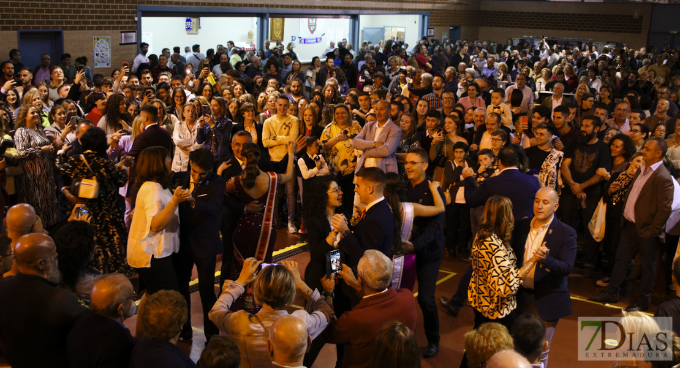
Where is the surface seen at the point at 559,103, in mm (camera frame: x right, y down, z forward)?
(3888, -1415, 10938)

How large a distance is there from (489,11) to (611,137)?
28387mm

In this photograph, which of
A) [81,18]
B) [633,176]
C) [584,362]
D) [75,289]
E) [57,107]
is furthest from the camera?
[81,18]

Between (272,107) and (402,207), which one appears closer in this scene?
(402,207)

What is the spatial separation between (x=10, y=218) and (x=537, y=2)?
32775 millimetres

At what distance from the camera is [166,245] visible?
16.9 ft

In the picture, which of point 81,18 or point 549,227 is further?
point 81,18

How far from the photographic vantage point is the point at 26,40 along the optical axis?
1455 centimetres

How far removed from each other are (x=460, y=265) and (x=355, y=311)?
4.26 m

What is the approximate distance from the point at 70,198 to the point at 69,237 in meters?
1.42

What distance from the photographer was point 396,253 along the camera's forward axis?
5.03 metres

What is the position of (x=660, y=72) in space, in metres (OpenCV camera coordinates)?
(8.77, -3.06, 16.92)

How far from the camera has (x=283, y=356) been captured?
3.28 meters

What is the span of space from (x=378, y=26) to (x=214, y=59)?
12.5 metres

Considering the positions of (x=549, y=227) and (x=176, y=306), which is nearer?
(x=176, y=306)

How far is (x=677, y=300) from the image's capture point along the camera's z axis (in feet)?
13.0

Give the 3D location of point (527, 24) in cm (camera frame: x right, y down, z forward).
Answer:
(1019, -865, 3362)

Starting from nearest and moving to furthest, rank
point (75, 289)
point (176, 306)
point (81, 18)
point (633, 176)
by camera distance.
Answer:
point (176, 306) < point (75, 289) < point (633, 176) < point (81, 18)

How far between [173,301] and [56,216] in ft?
17.3

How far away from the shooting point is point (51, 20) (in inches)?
586

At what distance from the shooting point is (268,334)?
3543 mm

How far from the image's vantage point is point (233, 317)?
12.0 ft

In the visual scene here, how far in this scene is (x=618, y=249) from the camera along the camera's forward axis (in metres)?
6.76
